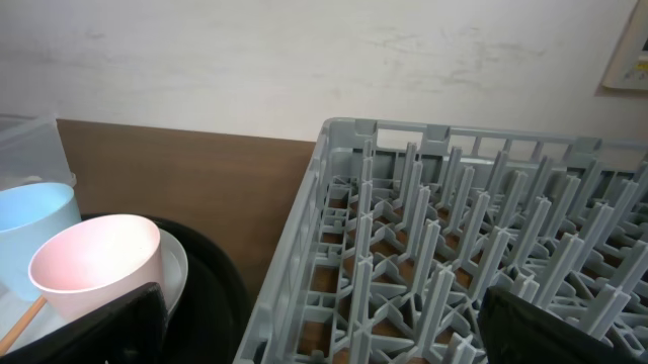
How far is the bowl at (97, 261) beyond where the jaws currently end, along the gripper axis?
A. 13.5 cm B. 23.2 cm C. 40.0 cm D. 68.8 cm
A
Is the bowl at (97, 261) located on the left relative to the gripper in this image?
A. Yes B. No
A
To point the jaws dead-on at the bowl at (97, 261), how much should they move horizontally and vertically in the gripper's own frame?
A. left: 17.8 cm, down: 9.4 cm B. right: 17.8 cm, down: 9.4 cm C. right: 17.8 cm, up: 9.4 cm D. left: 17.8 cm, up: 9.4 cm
A
